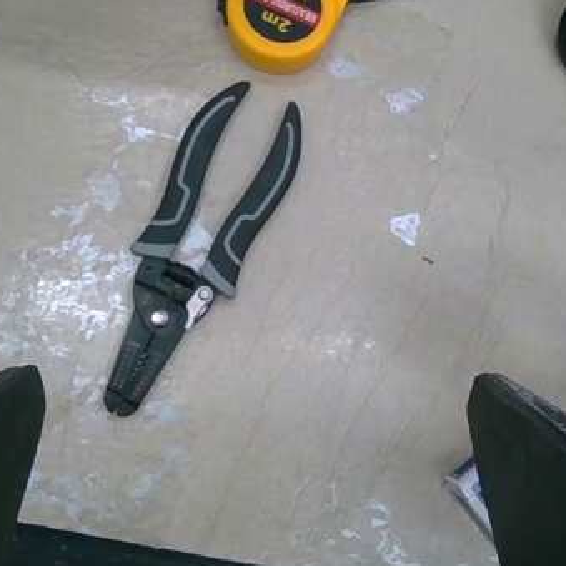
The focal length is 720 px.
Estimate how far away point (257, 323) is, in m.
0.363
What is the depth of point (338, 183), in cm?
37.7
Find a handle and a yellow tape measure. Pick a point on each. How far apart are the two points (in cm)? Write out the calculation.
Handle: pixel (268, 187), depth ~ 36.1 cm
Yellow tape measure: pixel (283, 4), depth ~ 36.5 cm
Gap across the image ~ 9.4 cm
Depth gap = 36.5 - 36.1 = 0.4 cm
Straight-line distance = sqrt(gap across the image**2 + depth gap**2) = sqrt(9.4**2 + 0.4**2) = 9.4 cm
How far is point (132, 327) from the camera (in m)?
0.349
